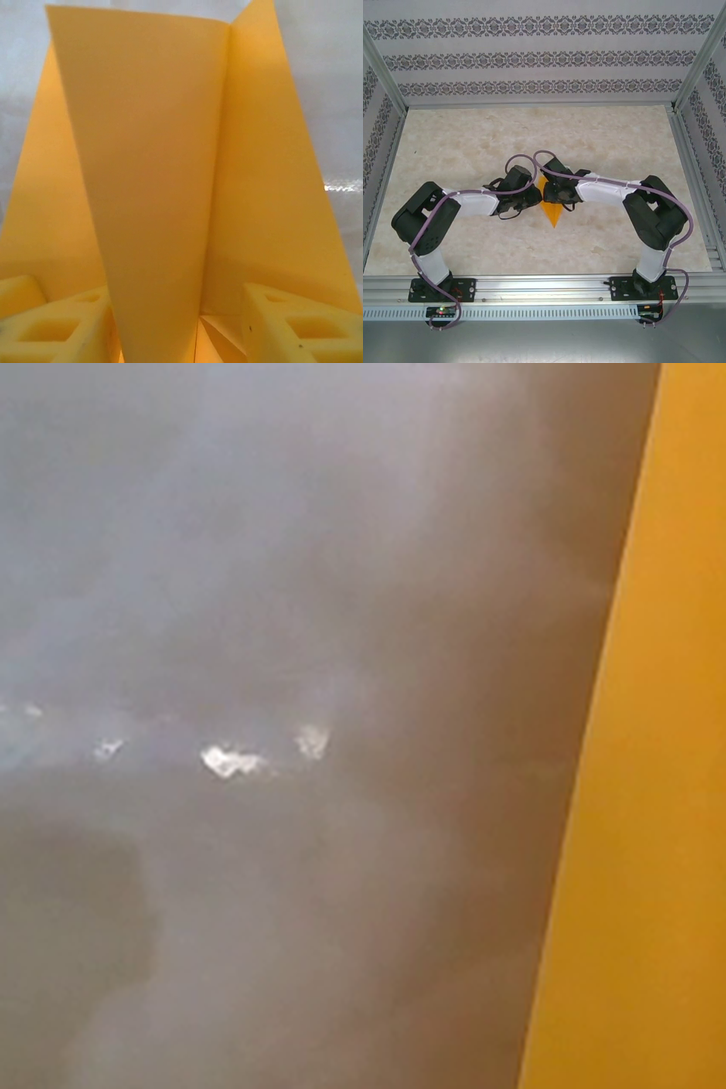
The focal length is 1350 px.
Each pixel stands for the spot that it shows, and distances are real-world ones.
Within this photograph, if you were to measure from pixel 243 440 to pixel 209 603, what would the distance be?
1.1 centimetres

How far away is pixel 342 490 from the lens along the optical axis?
94 millimetres

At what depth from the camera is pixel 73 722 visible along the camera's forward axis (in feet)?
0.285

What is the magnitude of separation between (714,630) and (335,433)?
3.2 centimetres

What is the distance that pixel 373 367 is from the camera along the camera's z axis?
3.72 inches

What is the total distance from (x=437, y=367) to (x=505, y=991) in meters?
0.047

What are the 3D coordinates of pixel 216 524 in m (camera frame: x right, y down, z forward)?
(-0.009, -0.013, 0.090)

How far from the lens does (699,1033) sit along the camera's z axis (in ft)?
0.319

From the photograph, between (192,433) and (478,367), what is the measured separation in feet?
0.074

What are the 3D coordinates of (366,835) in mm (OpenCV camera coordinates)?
(0, 8, 97)

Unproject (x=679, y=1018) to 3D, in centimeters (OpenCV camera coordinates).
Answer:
(2.3, 2.1, 9.5)

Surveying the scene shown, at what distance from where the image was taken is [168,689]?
9.0 cm

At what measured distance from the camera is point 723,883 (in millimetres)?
101

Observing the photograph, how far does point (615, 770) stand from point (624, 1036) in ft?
0.059

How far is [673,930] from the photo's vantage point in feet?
0.308

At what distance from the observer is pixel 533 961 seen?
10.4 centimetres

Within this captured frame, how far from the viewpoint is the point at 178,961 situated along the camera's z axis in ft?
0.298
